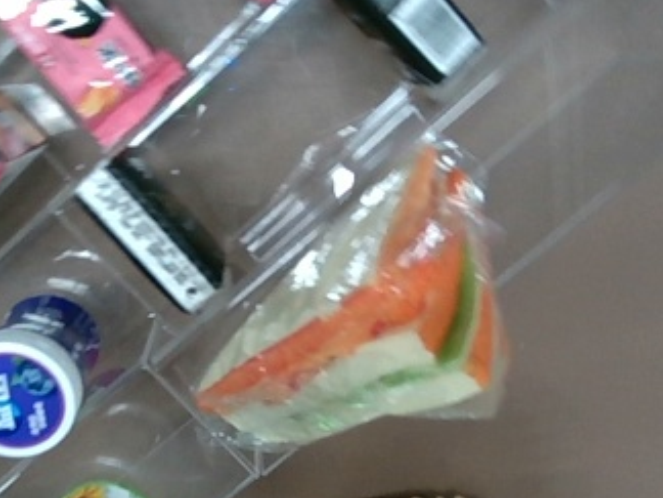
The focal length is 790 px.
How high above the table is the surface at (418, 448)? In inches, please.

It's 0.0 inches up.

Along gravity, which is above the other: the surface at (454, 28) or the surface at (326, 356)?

It's the surface at (326, 356).

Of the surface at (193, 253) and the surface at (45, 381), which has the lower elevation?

The surface at (193, 253) is lower.

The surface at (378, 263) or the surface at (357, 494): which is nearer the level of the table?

The surface at (357, 494) is lower.

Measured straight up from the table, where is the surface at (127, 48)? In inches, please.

Its height is 2.5 inches.

